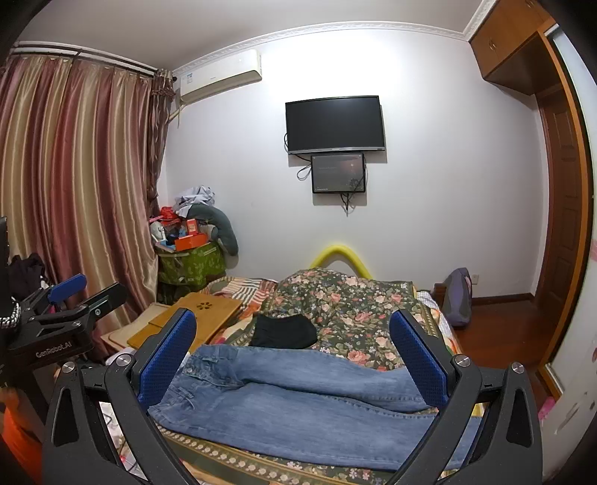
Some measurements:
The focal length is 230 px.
Query: camera to the point at [479, 214] distance pls
Result: Estimated at 1.41 metres.
Query: Could you estimate how far the point at [380, 384] is from the camera?
Result: It's 0.42 metres away.
Query: Let me check the distance from the point at [128, 263] to the point at [164, 277].
Result: About 0.38 metres apart.
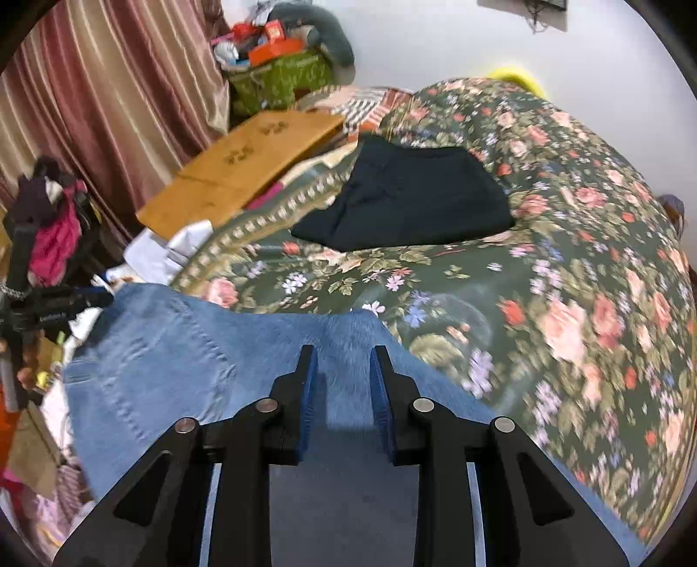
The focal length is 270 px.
Query: camera to the point at [488, 302] distance pls
Result: Estimated at 0.17 metres.
Query: Could you estimate how far the point at [534, 439] is from the camera?
Result: It's 0.13 metres away.
Query: Let me check the distance from the point at [238, 401] to the point at [534, 439].
Result: About 0.20 metres apart.
